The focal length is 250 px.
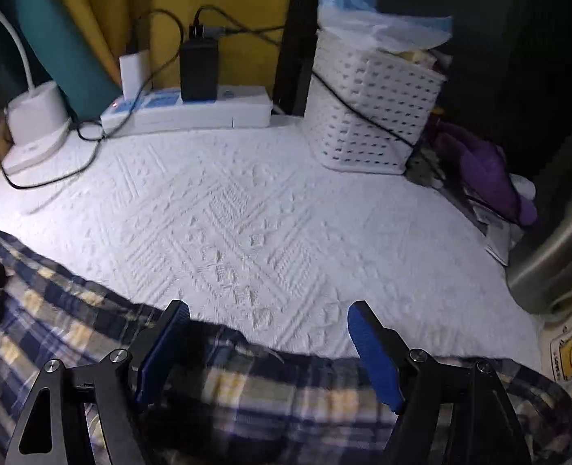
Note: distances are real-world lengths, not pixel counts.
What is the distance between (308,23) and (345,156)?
5.69 inches

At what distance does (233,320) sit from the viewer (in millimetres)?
127

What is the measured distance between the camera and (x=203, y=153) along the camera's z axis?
0.696 ft

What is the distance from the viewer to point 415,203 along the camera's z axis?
21.2 centimetres

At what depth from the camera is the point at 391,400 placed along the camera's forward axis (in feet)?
0.21

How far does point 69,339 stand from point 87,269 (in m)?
0.05

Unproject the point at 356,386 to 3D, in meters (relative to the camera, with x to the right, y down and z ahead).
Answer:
(0.033, 0.069, 0.095)

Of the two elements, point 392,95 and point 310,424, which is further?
point 392,95

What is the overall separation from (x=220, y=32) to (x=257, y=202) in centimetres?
17.8

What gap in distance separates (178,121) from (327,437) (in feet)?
0.92

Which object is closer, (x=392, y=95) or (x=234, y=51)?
(x=392, y=95)

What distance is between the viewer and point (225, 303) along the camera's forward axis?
0.432 ft

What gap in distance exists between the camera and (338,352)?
0.405 feet

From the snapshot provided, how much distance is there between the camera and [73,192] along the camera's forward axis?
16.0 centimetres

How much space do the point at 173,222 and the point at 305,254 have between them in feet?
0.30

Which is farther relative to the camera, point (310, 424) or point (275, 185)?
point (275, 185)

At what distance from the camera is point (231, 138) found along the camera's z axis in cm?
23.2

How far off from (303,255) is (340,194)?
70 mm

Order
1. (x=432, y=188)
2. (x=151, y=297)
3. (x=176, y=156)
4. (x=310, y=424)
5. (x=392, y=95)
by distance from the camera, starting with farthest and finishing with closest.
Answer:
(x=432, y=188), (x=176, y=156), (x=392, y=95), (x=151, y=297), (x=310, y=424)

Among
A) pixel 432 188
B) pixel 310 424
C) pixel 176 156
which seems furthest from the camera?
pixel 432 188

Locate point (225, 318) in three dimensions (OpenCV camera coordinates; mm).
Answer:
(-32, 46, 126)

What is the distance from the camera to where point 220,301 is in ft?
0.43

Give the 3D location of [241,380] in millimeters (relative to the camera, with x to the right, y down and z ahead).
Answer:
(-19, 64, 94)
